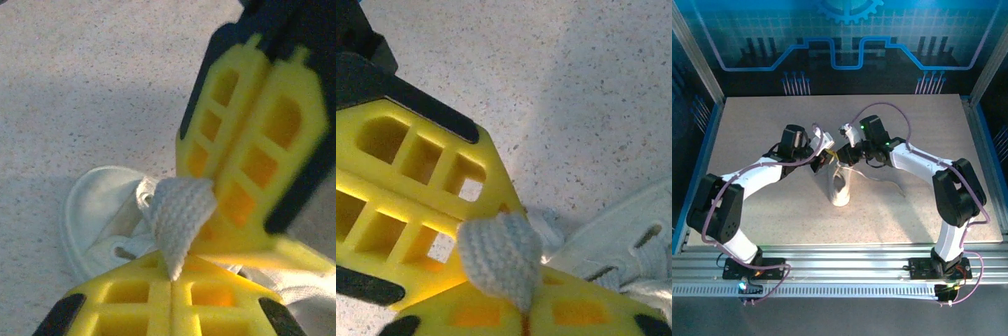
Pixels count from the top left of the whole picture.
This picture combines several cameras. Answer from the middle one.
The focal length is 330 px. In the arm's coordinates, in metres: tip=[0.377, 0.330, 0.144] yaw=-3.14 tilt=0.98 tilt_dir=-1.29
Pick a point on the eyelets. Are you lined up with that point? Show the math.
Eyelets: pixel (649, 236)
Spot straight below the gripper: (525, 280)
Offset right in the image: about 0.033 m
Offset up in the image: about 0.027 m
Image right, in the arm's axes = (cos(yaw), sin(yaw)) = (cos(-3.14), sin(-3.14)) = (-1.000, -0.002)
Image up, in the arm's axes = (-sin(yaw), cos(yaw)) = (0.002, -1.000)
Move = offset right * image right + offset up * image up = 0.033 * (-1.000, -0.002) + 0.027 * (0.002, -1.000) = (-0.033, -0.027) m
New position = tip + move = (0.377, 0.330) + (-0.033, -0.027) = (0.344, 0.303) m
Distance to move = sqrt((-0.033)^2 + (-0.027)^2) = 0.043 m
Lined up (within 0.02 m)? 0.043 >= 0.02, so no
